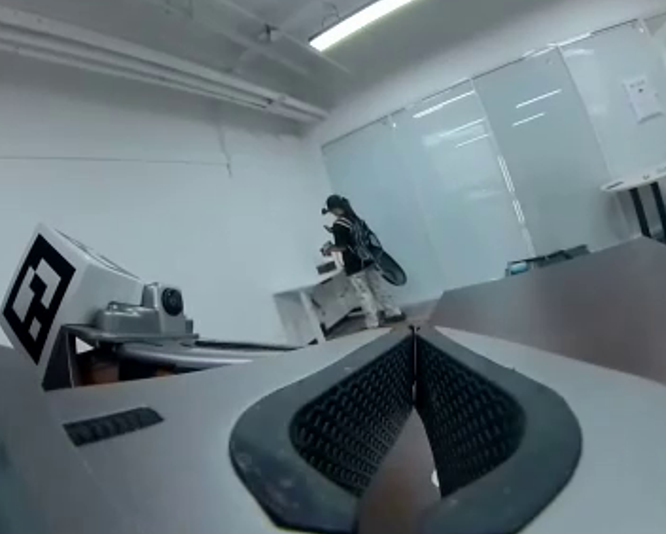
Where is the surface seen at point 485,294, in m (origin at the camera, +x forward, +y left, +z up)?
(0.900, -0.507, -0.115)

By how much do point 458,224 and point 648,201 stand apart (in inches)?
79.79

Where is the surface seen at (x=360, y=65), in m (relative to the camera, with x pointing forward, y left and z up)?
(2.972, -0.224, 2.465)

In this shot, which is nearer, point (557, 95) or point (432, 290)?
point (557, 95)

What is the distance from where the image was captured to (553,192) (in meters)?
2.25

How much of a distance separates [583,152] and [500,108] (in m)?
1.00

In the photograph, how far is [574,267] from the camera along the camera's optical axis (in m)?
0.74

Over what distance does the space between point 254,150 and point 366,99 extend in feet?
4.83

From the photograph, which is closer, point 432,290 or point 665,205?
point 665,205

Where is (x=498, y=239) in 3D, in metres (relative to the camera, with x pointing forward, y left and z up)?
(2.741, -1.762, 0.227)

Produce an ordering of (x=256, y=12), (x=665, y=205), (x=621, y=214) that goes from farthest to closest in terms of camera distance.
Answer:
(x=256, y=12) > (x=621, y=214) > (x=665, y=205)

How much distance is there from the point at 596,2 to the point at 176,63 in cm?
412.8

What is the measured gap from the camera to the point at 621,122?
5.270 ft

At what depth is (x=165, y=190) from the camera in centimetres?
229.3

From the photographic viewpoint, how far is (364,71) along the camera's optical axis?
2976mm

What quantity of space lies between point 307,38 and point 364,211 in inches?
87.15

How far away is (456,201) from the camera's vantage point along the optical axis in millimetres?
2872

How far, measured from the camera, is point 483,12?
6.507 ft

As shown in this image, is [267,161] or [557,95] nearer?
[557,95]

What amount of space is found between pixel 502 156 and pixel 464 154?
419mm

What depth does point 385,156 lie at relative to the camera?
125.38 inches

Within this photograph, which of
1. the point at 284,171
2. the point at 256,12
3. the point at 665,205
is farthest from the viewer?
the point at 284,171

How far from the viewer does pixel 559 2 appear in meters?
1.49
